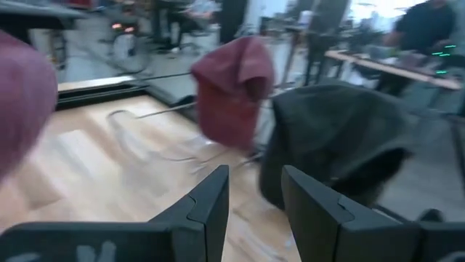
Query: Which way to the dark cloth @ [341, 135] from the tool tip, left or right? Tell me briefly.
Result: Right, that's it.
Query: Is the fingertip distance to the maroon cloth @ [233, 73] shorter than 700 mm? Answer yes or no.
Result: Yes.
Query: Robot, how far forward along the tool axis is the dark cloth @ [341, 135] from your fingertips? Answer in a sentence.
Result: The dark cloth @ [341, 135] is 221 mm ahead.
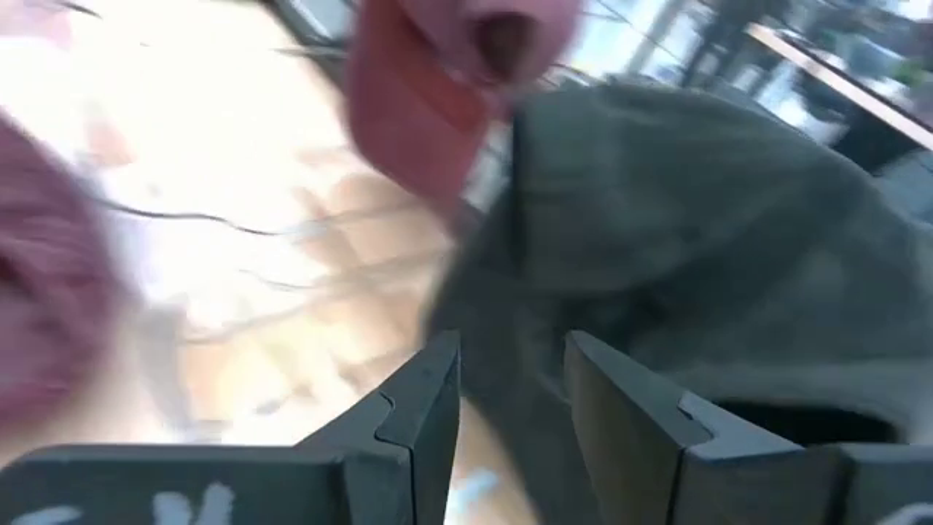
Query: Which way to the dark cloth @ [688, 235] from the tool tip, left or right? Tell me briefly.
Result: Right, that's it.
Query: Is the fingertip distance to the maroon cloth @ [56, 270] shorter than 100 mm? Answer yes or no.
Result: No.
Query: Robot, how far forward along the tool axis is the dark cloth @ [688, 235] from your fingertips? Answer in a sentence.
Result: The dark cloth @ [688, 235] is 108 mm ahead.
